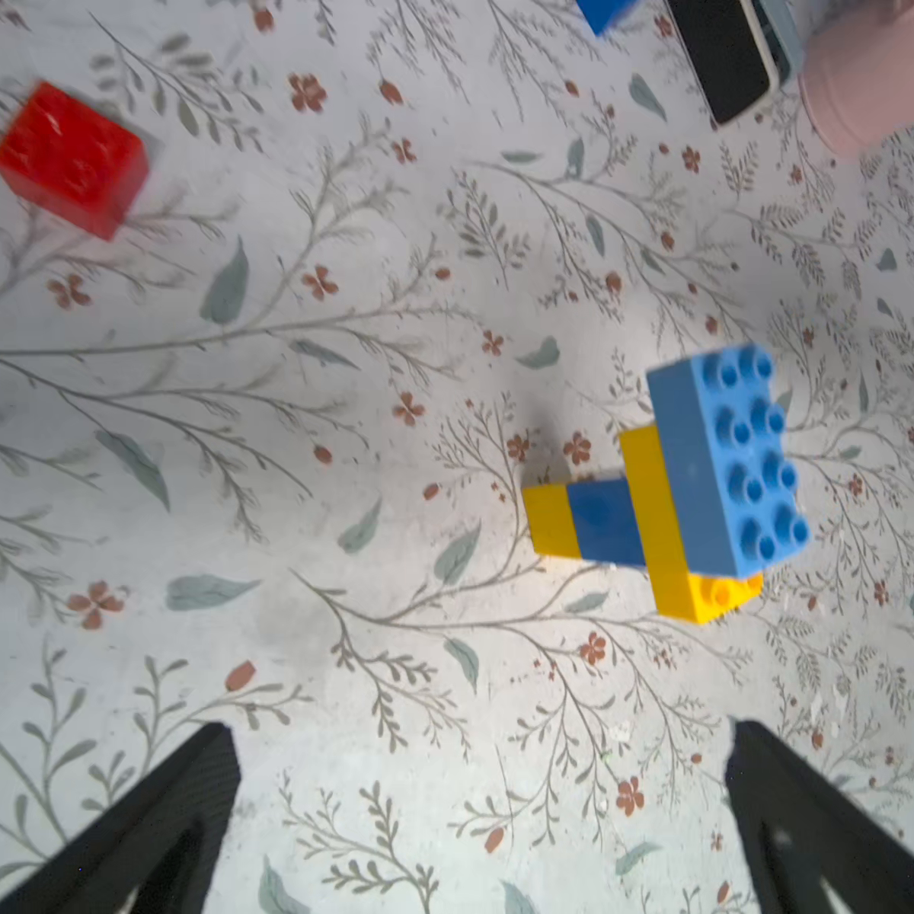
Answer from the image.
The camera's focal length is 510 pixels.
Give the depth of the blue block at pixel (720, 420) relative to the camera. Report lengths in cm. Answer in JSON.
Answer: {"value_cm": 15.1}
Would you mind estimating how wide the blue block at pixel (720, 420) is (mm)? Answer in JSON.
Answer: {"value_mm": 35}
